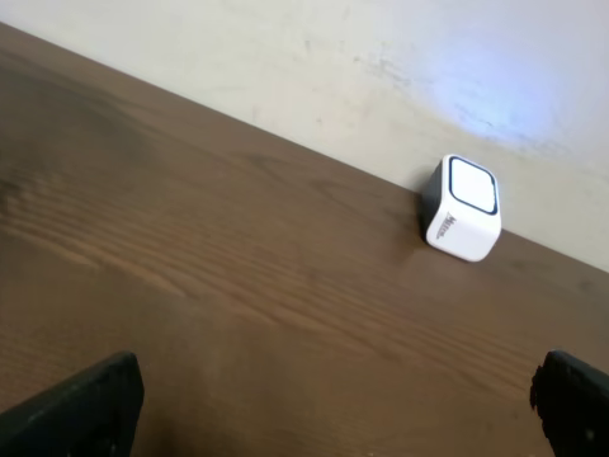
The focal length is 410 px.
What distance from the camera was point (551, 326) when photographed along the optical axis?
1.544 feet

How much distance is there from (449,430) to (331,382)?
9.7 centimetres

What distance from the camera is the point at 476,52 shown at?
0.527 m

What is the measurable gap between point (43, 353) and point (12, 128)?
0.826ft

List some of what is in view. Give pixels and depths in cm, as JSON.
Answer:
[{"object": "pale wall", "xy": [306, 51], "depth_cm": 54.7}]

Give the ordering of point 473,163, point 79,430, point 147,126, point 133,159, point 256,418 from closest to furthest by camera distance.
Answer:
point 79,430
point 256,418
point 133,159
point 147,126
point 473,163

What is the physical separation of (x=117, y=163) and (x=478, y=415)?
397 millimetres

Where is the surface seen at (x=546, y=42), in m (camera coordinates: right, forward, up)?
(0.316, 0.512, 0.243)

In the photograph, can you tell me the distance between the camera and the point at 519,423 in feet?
1.080

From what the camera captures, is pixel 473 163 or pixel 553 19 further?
pixel 473 163

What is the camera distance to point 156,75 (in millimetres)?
581

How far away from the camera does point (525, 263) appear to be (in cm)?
58.8

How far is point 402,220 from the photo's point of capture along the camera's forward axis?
54.6 cm

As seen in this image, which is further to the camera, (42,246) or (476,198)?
(476,198)

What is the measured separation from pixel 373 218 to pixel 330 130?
0.163 m

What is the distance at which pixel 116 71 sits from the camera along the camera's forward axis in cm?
57.5

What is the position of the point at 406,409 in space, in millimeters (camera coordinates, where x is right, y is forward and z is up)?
(76, 301, -135)

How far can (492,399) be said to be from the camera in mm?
341
